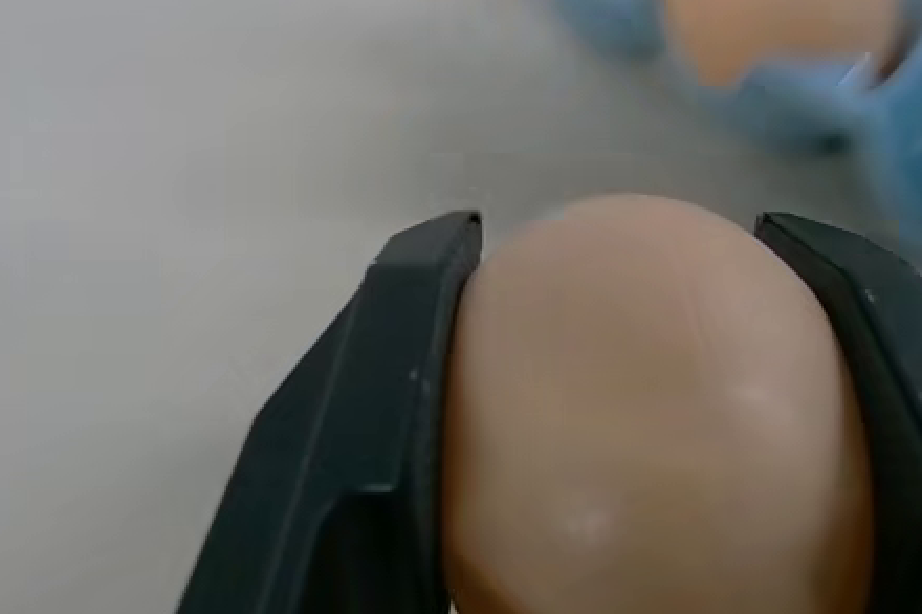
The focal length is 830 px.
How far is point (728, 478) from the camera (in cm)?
6.2
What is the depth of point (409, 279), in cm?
7.7
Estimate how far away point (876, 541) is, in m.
0.064
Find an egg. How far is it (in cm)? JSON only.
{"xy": [659, 474], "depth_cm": 6.2}
